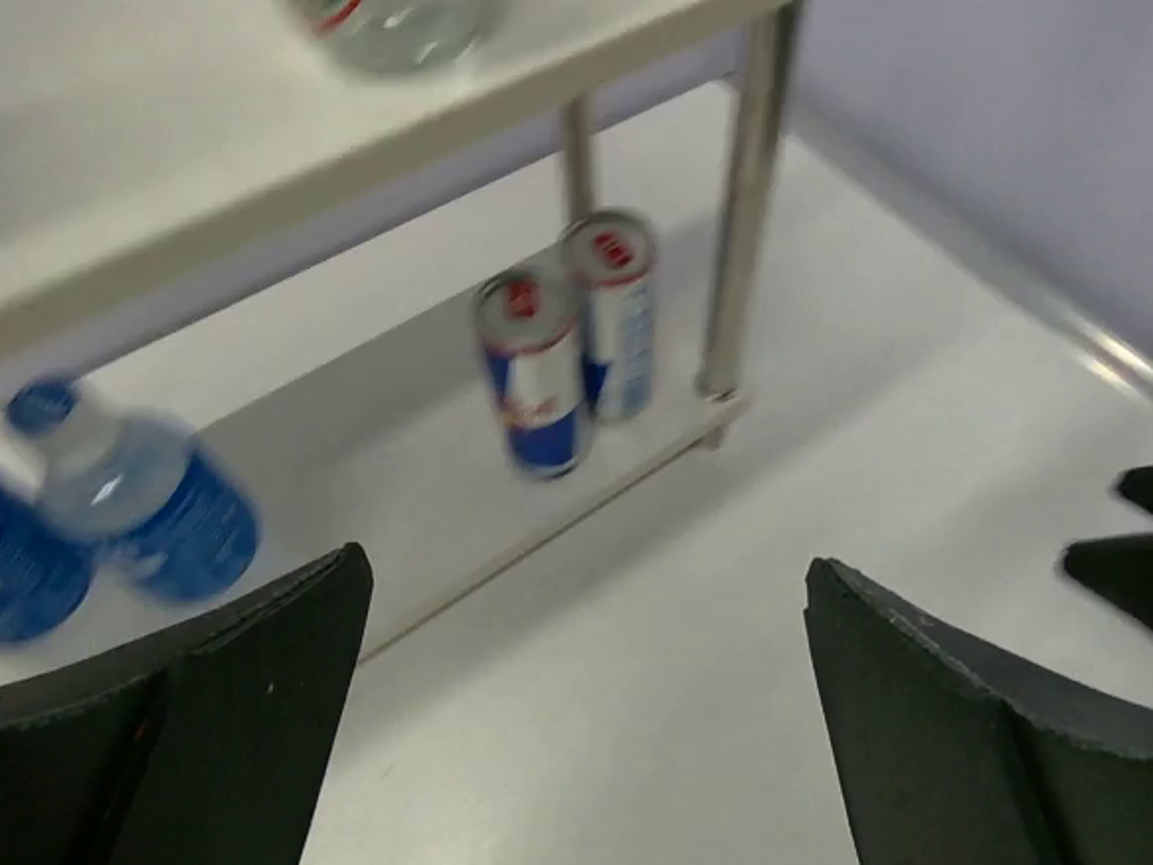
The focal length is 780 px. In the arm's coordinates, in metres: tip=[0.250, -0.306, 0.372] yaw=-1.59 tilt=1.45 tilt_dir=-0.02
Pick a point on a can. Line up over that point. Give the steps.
Can: at (608, 246)
Spot straight below the gripper: (592, 841)
Error right in the picture ≈ 0.002 m
Error up in the picture ≈ 0.259 m
Picture right, in the arm's axes = (cos(yaw), sin(yaw)) = (cos(-1.59), sin(-1.59)) = (-0.019, -1.000)
Picture up, in the arm's axes = (-sin(yaw), cos(yaw)) = (1.000, -0.019)
Move = error right × picture right + error up × picture up = 0.002 × (-0.019, -1.000) + 0.259 × (1.000, -0.019) = (0.259, -0.007) m
New position = tip + move = (0.250, -0.306) + (0.259, -0.007) = (0.509, -0.313) m
Distance to move = √(0.259² + (-0.007)²) = 0.259 m
Lined up before moving (within 0.02 m)? 0.259 ≥ 0.02, so no
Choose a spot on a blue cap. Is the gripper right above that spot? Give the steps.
Blue cap: at (40, 404)
Spot straight below the gripper: (592, 841)
Error right in the picture ≈ -0.193 m
Error up in the picture ≈ 0.097 m
Picture right, in the arm's axes = (cos(yaw), sin(yaw)) = (cos(-1.59), sin(-1.59)) = (-0.019, -1.000)
Picture up, in the arm's axes = (-sin(yaw), cos(yaw)) = (1.000, -0.019)
Move = error right × picture right + error up × picture up = -0.193 × (-0.019, -1.000) + 0.097 × (1.000, -0.019) = (0.101, 0.191) m
New position = tip + move = (0.250, -0.306) + (0.101, 0.191) = (0.351, -0.115) m
Distance to move = √(0.101² + 0.191²) = 0.216 m
Lined up (within 0.02 m)? 0.216 ≥ 0.02, so no
